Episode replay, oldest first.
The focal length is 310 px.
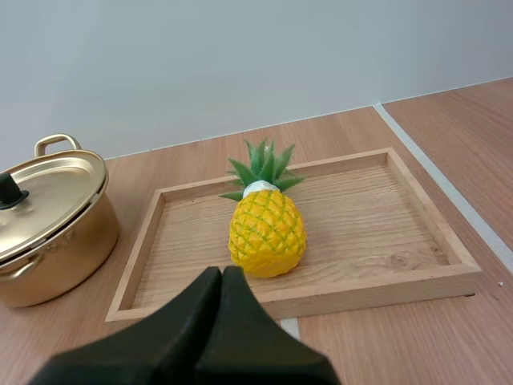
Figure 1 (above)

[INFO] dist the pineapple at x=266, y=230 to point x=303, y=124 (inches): 10.9
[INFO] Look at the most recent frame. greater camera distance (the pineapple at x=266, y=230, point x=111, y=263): point x=111, y=263
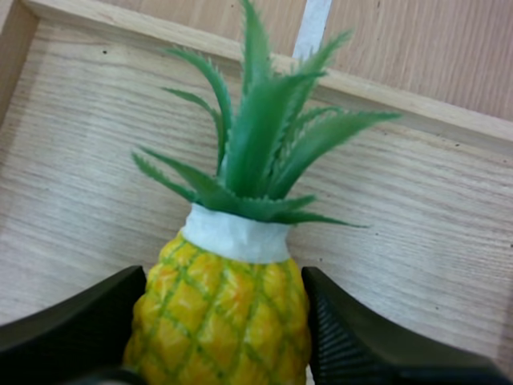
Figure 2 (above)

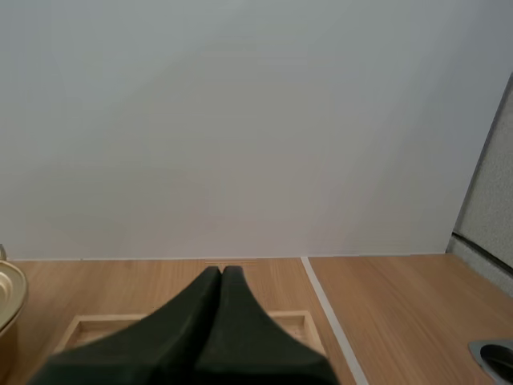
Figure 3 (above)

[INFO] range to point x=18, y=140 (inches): 15.4
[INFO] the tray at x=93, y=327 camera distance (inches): 13.0
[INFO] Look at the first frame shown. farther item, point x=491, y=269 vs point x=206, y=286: point x=491, y=269
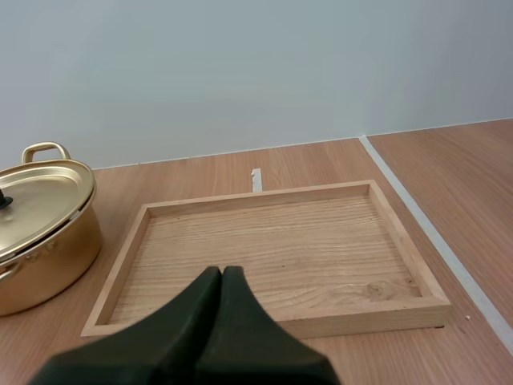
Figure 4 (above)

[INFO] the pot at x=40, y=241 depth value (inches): 9.7
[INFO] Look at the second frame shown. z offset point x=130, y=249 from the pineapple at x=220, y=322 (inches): 2.2
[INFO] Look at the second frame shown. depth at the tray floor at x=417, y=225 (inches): 5.4
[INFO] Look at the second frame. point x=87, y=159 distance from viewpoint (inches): 5.4
